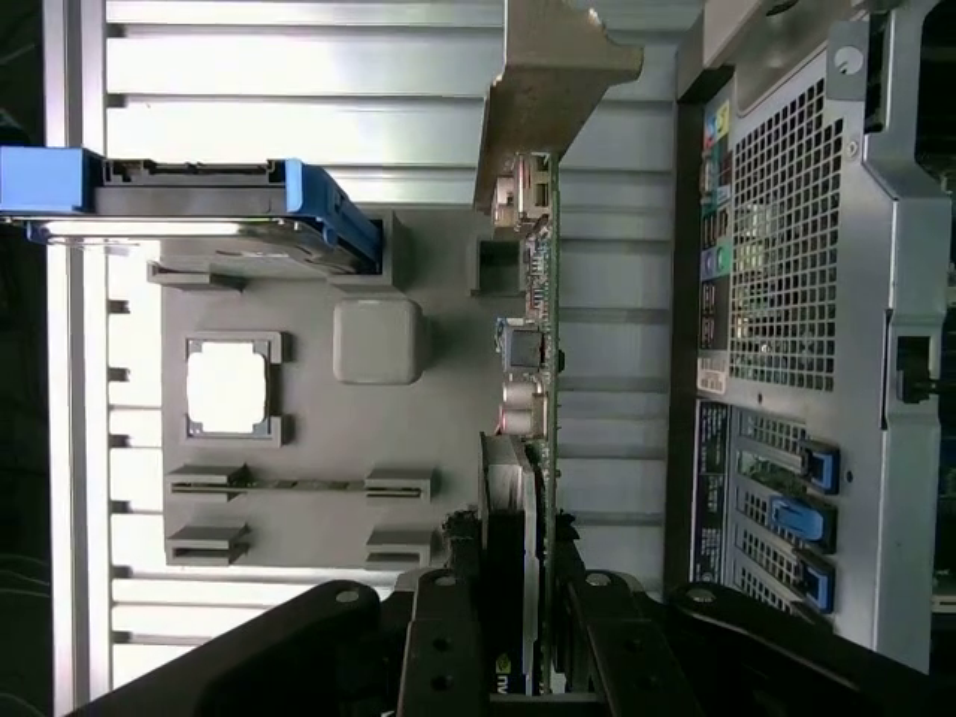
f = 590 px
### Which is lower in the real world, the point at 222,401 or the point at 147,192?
the point at 222,401

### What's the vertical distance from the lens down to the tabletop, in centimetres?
34.0 centimetres

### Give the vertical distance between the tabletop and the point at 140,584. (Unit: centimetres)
0.0 centimetres

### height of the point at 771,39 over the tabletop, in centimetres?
6.5 centimetres

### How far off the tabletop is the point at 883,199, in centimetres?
16.2 centimetres

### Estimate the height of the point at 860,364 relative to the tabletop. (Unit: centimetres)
15.4 centimetres

